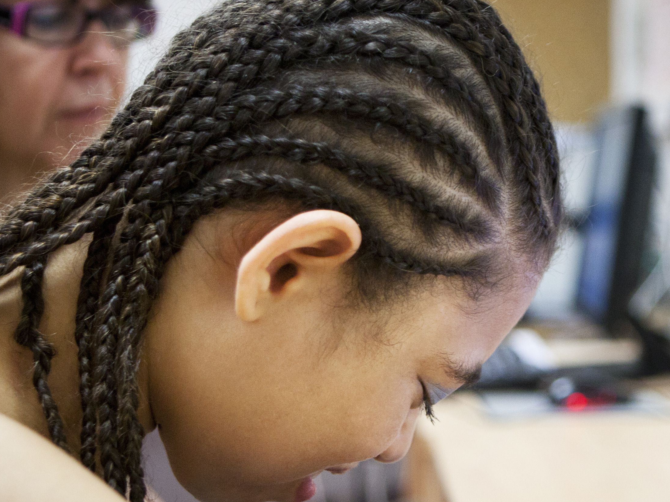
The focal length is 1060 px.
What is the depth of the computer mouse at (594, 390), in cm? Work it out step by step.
Edge pixels: (547, 398), (628, 387)
True span ≈ 12.9 cm
Apparent span = √((628 − 547)² + (398 − 387)²) = 82 px
Depth = focal length × true span / apparent span = 1060 × 12.9 / 82 = 166.8 cm
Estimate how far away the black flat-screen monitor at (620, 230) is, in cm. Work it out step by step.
Edge pixels: (633, 105), (607, 329)
True span ≈ 39.2 cm
Apparent span = √((633 − 607)² + (329 − 105)²) = 226 px
Depth = focal length × true span / apparent span = 1060 × 39.2 / 226 = 183.9 cm
